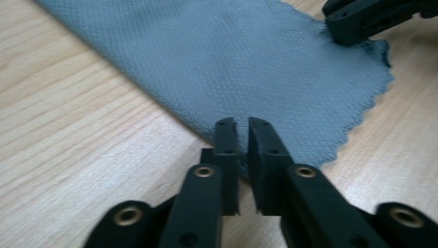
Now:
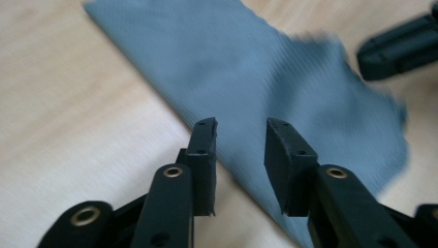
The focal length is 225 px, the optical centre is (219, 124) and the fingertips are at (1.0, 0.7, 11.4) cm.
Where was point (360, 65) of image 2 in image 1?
[325, 18]
